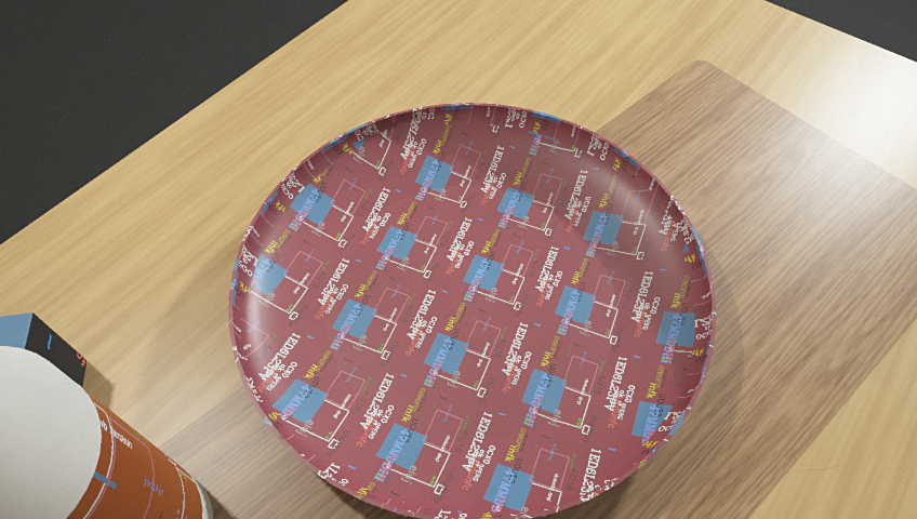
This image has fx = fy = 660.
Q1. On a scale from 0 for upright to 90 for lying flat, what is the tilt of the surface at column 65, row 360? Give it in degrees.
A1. 0 deg

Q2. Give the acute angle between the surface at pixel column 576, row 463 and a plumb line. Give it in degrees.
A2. 65 deg

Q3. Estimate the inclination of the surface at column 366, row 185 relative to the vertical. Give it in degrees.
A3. 70 deg

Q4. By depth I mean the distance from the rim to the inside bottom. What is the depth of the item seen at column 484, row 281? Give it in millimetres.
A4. 26 mm

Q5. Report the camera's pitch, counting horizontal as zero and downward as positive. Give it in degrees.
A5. 57 deg

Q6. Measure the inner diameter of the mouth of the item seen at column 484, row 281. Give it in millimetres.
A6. 237 mm

